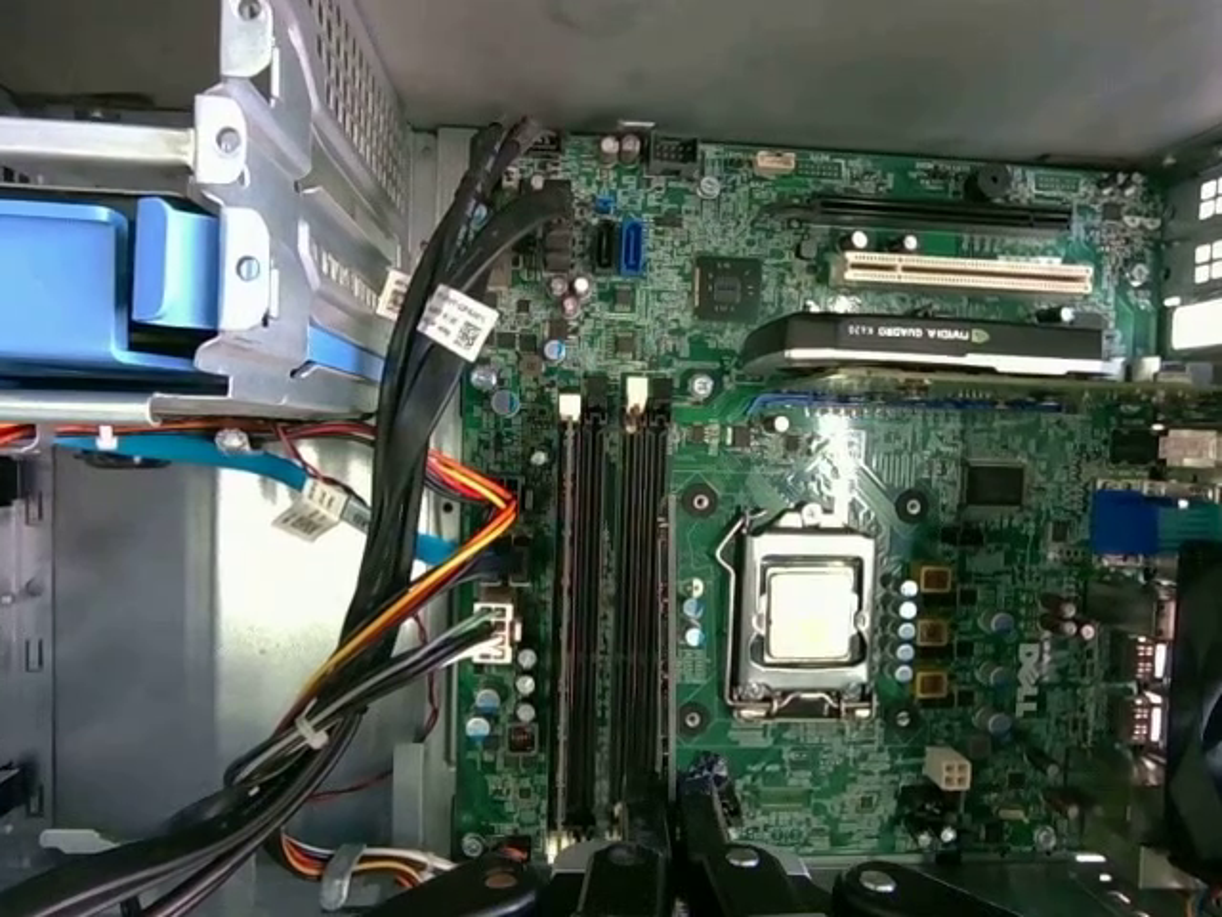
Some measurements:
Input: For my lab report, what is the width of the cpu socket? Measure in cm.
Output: 4.9 cm
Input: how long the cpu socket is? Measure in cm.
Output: 7.2 cm
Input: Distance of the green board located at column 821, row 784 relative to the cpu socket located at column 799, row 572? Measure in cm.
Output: 7.7 cm
